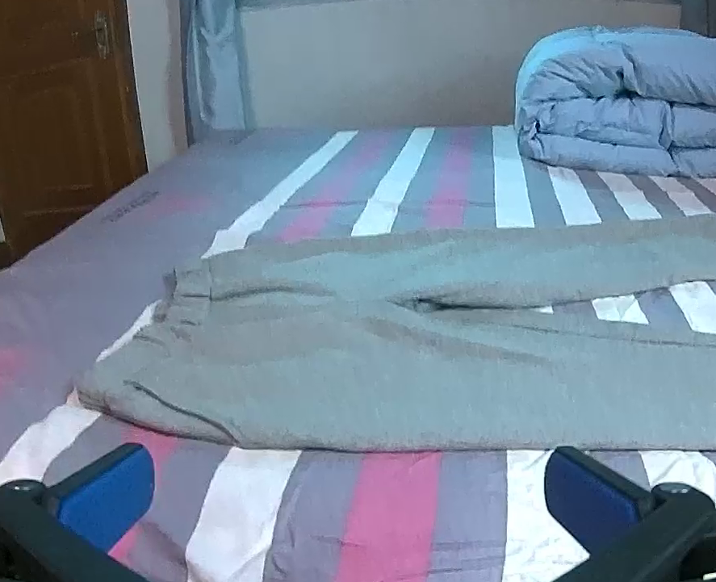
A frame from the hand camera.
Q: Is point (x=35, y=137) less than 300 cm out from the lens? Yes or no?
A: Yes
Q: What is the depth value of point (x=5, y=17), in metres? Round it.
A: It's roughly 1.98 m from the lens.
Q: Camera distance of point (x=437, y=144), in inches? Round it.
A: The depth is 53 in.
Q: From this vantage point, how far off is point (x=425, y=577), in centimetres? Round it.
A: Point (x=425, y=577) sits about 32 cm away.
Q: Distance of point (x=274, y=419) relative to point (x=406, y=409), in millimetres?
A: 104 mm
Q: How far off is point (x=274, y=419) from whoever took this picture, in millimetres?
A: Around 464 mm.
